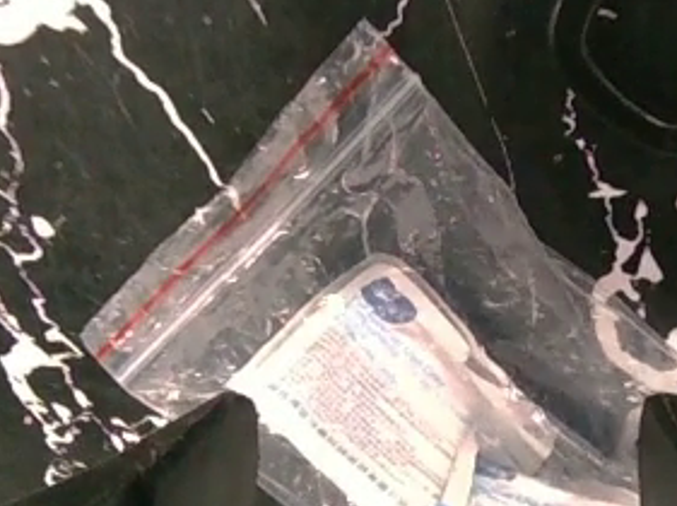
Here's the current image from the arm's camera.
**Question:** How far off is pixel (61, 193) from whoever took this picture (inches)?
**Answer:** It's about 7.3 in away.

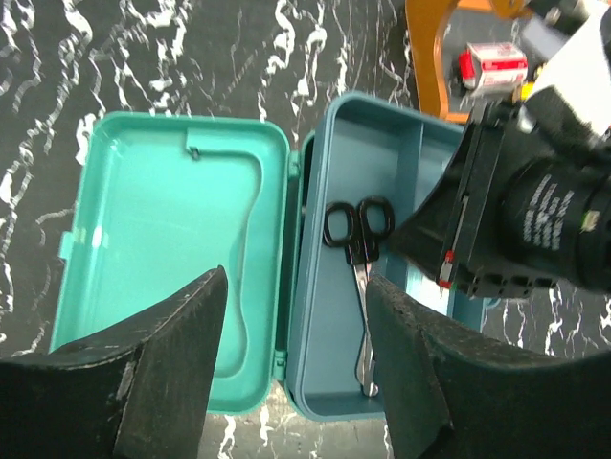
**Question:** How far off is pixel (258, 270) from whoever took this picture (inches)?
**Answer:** It's about 11.3 in away.

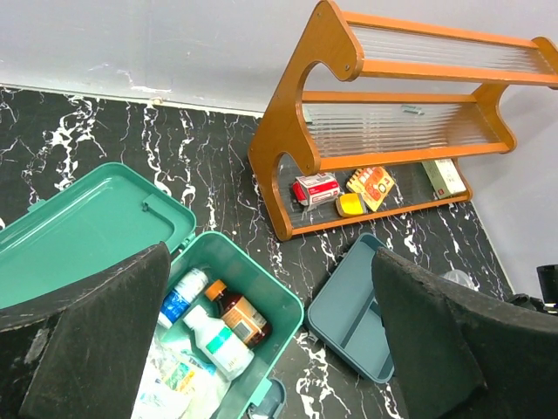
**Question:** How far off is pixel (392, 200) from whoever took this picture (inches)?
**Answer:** It's about 28.2 in away.

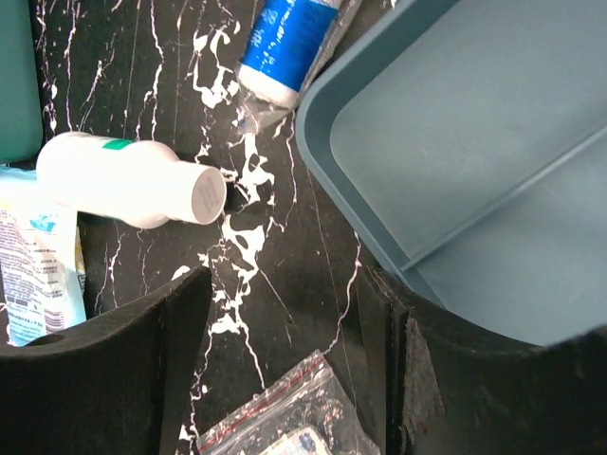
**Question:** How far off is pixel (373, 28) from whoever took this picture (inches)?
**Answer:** It's about 5.4 in away.

